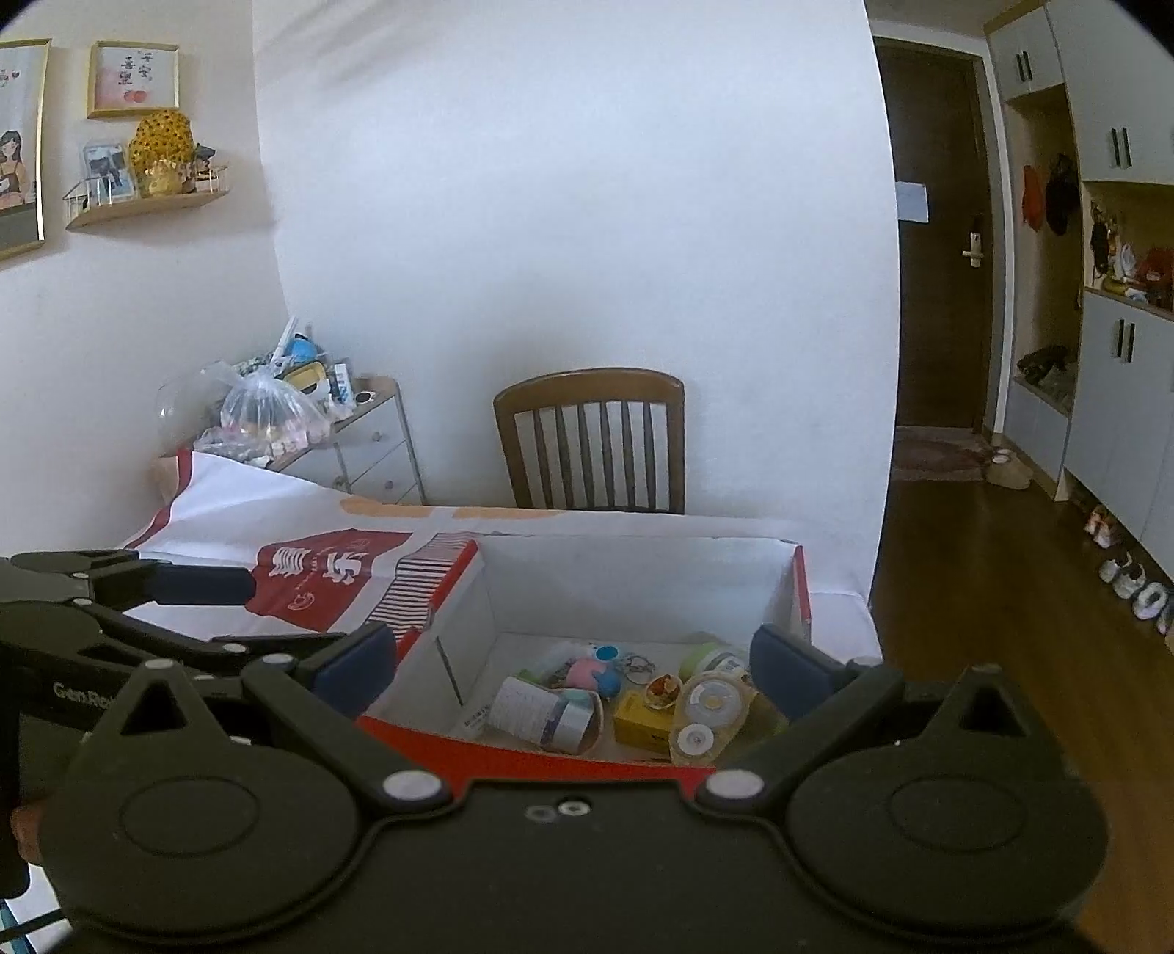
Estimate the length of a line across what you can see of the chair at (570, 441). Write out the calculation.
Actual size ~ 44.2 cm
Edge pixels: (500, 441), (684, 441)
Size in pixels = 684 - 500 = 184 px
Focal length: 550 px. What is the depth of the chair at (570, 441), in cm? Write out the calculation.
Distance = focal length * actual size / size in pixels = 550 * 44.2 / 184 = 132.1 cm
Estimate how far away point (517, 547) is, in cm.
46.7
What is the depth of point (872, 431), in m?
1.179
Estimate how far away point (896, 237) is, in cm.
95.4
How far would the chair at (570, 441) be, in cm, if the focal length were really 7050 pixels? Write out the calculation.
Distance = focal length * actual size / size in pixels = 7050 * 44.2 / 184 = 1693.5 cm
